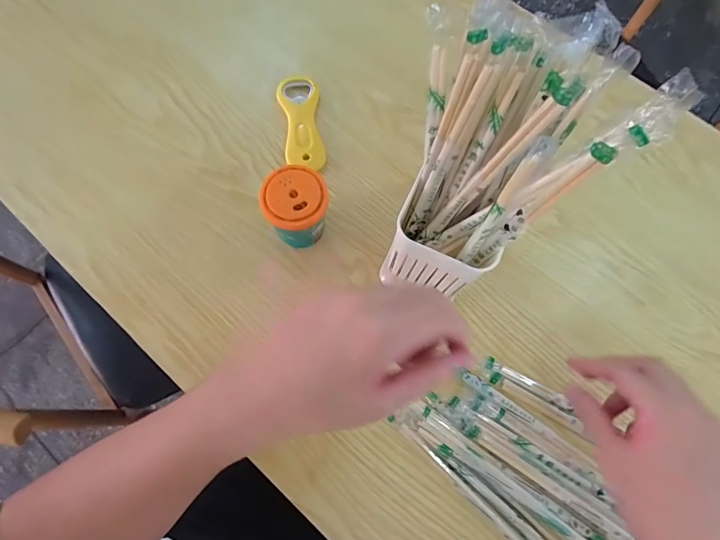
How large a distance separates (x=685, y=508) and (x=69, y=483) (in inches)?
15.09

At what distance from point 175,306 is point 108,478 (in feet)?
0.558

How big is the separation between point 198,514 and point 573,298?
472 millimetres

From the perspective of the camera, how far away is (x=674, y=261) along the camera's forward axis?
0.442 m

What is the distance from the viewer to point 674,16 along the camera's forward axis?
4.669 ft

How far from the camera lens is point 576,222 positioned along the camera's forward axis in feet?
1.431

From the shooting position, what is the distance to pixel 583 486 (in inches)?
13.59

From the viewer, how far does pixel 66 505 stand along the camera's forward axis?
0.258 meters

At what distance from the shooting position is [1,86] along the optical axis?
1.512ft

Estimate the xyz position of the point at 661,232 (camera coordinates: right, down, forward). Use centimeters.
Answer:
(31.8, -4.0, 44.6)

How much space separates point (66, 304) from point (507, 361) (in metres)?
0.704

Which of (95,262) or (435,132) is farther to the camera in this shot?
(95,262)

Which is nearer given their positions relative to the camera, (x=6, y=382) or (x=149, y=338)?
(x=149, y=338)

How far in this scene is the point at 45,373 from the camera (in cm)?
103.6

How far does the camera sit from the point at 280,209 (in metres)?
0.353

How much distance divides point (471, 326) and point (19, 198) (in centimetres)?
47.9

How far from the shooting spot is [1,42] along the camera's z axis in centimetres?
48.0

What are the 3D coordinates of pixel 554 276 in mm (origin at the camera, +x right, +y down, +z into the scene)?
(199, 7, 427)

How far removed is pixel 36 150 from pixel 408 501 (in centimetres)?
52.7

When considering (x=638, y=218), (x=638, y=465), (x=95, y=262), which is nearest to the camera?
(x=638, y=465)

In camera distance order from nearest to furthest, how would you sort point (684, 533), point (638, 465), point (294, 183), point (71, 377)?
point (684, 533)
point (638, 465)
point (294, 183)
point (71, 377)

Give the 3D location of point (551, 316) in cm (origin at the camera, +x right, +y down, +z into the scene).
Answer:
(19.1, 4.7, 41.8)

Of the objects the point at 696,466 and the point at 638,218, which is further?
the point at 638,218
